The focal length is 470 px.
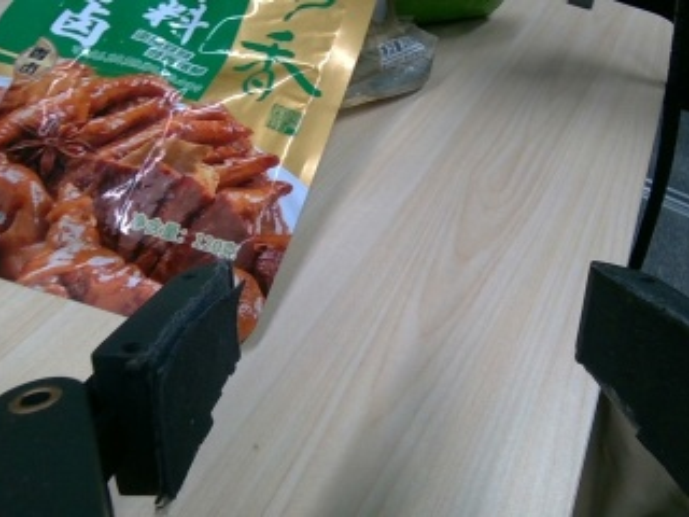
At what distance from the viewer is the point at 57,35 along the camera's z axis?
0.706 ft

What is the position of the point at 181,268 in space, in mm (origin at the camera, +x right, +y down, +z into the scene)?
(-63, 4, 185)

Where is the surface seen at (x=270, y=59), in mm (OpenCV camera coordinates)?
(-34, -93, 220)

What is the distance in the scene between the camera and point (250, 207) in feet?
0.631

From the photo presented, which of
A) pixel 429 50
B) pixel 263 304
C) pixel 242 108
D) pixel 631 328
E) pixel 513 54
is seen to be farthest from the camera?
pixel 513 54

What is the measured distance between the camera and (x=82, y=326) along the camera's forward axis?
0.572ft

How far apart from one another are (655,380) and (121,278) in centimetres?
17.5

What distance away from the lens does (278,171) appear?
200 mm

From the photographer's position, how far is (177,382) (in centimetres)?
7.2

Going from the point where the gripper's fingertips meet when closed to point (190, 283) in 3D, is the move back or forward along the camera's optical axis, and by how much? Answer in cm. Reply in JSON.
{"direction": "back", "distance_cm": 2.4}

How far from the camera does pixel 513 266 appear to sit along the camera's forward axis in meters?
0.205

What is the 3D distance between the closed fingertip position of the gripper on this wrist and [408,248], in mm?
96

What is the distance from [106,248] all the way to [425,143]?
163 millimetres

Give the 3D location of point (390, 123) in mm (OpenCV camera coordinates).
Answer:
(26, -76, 262)

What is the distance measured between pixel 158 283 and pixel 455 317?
0.387 ft

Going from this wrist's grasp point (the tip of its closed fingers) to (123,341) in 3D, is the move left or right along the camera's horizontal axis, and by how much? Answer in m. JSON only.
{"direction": "left", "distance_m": 0.047}

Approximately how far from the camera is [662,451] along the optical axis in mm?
73

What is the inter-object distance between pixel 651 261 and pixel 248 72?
43.11 inches

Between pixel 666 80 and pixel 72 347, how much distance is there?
1.273 ft

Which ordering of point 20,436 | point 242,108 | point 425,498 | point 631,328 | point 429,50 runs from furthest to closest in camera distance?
point 429,50 → point 242,108 → point 425,498 → point 631,328 → point 20,436

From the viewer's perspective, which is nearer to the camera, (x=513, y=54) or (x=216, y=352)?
(x=216, y=352)

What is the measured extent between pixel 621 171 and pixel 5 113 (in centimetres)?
30.0

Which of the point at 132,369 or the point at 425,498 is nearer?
the point at 132,369

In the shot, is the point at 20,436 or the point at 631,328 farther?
the point at 631,328

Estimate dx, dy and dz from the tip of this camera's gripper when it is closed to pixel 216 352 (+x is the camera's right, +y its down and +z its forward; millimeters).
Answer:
(-39, 10, -26)

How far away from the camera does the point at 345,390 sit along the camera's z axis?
0.544 ft

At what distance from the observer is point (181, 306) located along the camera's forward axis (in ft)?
0.259
